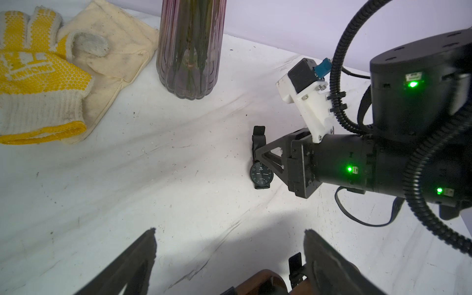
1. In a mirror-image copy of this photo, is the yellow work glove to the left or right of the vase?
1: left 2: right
2: right
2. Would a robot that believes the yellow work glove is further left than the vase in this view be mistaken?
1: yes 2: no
2: no
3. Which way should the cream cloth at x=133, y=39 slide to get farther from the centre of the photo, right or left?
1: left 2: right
1: left
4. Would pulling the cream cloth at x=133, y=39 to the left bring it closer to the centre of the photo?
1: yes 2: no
2: no
